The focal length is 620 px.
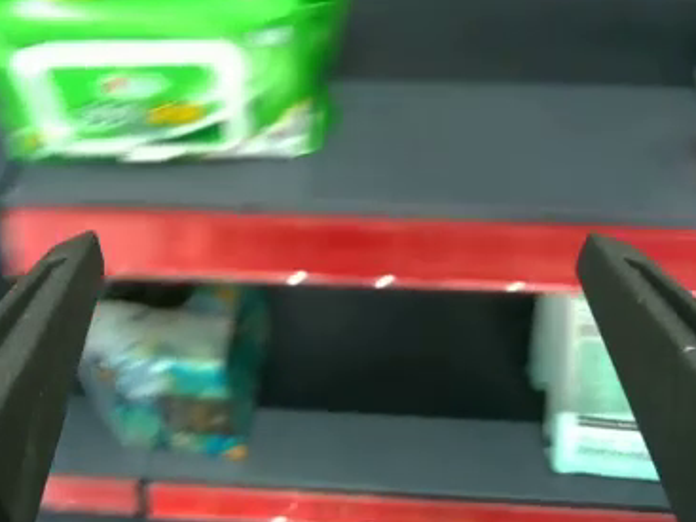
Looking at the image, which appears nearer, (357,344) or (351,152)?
(351,152)

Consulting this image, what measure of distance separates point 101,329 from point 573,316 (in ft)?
1.538

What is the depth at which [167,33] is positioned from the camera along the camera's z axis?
0.308 meters

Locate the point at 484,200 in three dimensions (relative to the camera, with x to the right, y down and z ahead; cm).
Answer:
(7.5, -3.4, 35.8)

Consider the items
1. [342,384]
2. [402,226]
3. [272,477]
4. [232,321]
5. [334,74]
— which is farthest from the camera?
[342,384]

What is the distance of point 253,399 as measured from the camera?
68.0 cm

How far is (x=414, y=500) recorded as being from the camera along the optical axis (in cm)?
63.6

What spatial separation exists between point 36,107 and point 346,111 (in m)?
0.189

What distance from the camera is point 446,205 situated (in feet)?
1.160

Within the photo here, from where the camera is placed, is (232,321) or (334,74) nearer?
(334,74)

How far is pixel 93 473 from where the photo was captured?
627 millimetres

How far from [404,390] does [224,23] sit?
51.4 centimetres

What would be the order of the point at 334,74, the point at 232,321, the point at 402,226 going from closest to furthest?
1. the point at 402,226
2. the point at 334,74
3. the point at 232,321

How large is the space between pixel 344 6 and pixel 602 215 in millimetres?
283

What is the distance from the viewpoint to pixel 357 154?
382 millimetres

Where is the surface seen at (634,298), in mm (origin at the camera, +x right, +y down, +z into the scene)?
(50, 7, 114)

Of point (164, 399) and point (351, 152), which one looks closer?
point (351, 152)

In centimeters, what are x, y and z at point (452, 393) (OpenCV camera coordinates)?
(11.9, 15.5, 72.9)

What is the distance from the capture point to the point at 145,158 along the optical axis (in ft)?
1.217

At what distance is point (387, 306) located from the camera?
0.788m

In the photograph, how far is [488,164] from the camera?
0.382 metres

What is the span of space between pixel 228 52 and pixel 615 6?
371 millimetres

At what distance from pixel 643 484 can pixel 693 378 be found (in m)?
0.664
